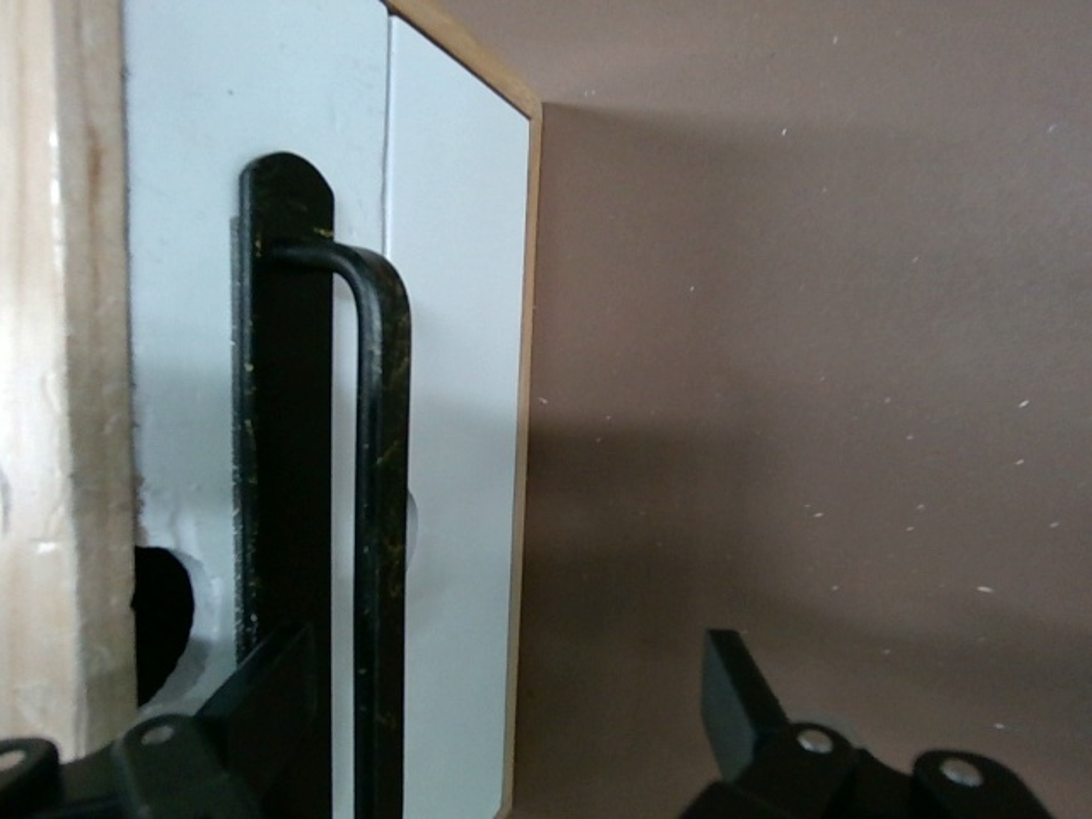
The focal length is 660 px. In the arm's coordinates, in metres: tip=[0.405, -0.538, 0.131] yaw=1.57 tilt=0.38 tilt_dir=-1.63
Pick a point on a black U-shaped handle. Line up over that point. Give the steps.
Black U-shaped handle: pixel (290, 255)
Going straight down, the gripper lands at: (647, 535)
Gap right in the picture ≈ -0.041 m
Gap up in the picture ≈ 0.100 m
Picture right, in the arm's axes = (cos(yaw), sin(yaw)) = (cos(1.57), sin(1.57)) = (0.001, 1.000)
Picture up, in the arm's axes = (-sin(yaw), cos(yaw)) = (-1.000, 0.001)
Move = gap right × picture right + gap up × picture up = -0.041 × (0.001, 1.000) + 0.100 × (-1.000, 0.001) = (-0.100, -0.041) m
New position = tip + move = (0.405, -0.538) + (-0.100, -0.041) = (0.305, -0.579) m
Length of the move = √((-0.100)² + (-0.041)²) = 0.108 m
Lined up to begin with (within 0.02 m)? 0.108 ≥ 0.02, so no
